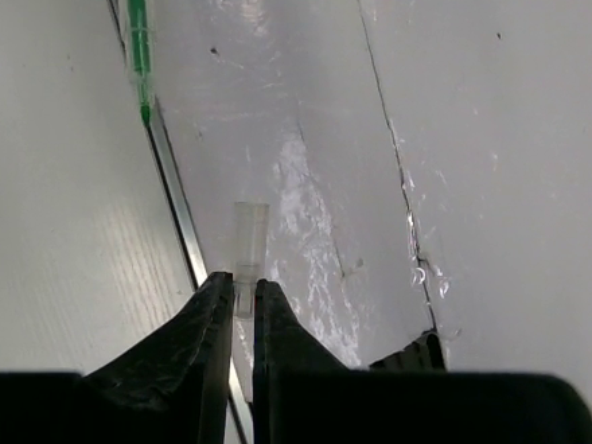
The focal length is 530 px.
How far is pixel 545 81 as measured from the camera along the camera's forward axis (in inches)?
15.45

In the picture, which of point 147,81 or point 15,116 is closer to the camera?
point 147,81

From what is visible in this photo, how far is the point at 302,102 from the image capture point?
35.5 centimetres

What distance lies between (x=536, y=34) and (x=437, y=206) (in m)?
0.14

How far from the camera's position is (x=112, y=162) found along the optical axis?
0.34 metres

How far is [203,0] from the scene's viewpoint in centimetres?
33.6

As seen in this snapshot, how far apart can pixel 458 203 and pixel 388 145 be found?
68mm

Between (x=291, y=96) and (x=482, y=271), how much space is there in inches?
7.47

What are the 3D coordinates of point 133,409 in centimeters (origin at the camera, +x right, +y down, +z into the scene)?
(-1.3, 1.5, 4.1)

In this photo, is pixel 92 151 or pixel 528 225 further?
pixel 528 225

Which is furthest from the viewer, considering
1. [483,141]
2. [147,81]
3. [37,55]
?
[483,141]

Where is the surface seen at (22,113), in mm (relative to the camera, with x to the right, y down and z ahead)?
(-173, -69, 325)

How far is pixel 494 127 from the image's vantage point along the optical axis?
38.8 centimetres

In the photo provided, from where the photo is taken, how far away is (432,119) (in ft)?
1.24

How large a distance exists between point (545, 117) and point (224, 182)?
0.784ft

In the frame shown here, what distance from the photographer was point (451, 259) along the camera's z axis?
391 mm

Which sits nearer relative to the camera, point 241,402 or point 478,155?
point 241,402

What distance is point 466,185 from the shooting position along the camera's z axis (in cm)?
38.8

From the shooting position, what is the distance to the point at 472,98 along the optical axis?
38.3 cm

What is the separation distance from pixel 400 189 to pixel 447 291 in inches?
3.33

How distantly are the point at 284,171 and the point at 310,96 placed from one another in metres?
0.05

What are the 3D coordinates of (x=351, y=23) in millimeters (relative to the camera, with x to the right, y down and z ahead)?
(37, -133, 359)

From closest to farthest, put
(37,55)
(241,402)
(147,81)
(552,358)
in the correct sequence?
1. (241,402)
2. (147,81)
3. (37,55)
4. (552,358)
